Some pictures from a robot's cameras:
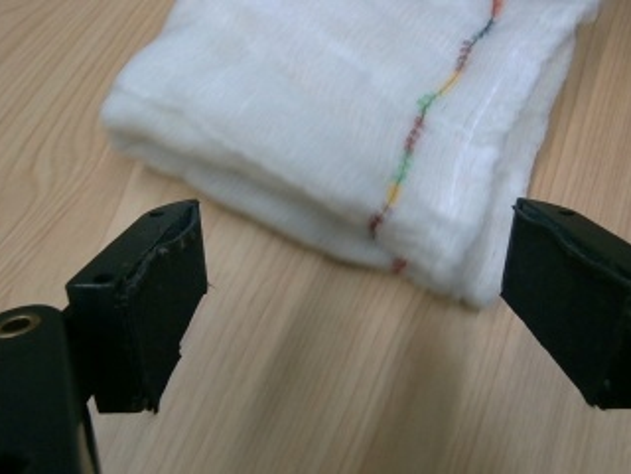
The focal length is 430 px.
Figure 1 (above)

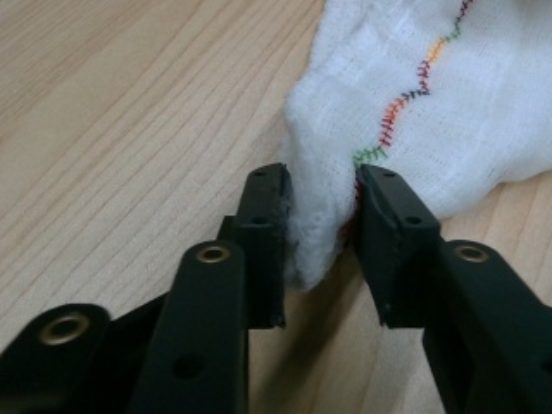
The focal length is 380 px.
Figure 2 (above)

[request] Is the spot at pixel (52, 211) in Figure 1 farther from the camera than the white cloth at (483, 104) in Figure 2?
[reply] yes
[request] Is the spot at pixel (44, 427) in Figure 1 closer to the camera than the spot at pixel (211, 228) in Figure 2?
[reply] yes
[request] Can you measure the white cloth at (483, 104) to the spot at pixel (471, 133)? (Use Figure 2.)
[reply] 0.013 meters
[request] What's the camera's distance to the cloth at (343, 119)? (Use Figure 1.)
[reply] 0.126 meters
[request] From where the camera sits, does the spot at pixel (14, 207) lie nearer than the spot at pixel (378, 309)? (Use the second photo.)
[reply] no
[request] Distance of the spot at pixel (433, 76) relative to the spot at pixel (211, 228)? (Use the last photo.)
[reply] 0.084 meters
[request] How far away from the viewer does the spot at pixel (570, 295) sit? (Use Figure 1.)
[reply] 0.075 meters
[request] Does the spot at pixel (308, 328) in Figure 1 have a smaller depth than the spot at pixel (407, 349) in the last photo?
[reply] no
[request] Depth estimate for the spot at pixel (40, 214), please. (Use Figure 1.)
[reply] 0.152 meters
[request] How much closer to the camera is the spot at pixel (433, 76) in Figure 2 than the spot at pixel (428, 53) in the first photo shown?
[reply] 0.024 meters
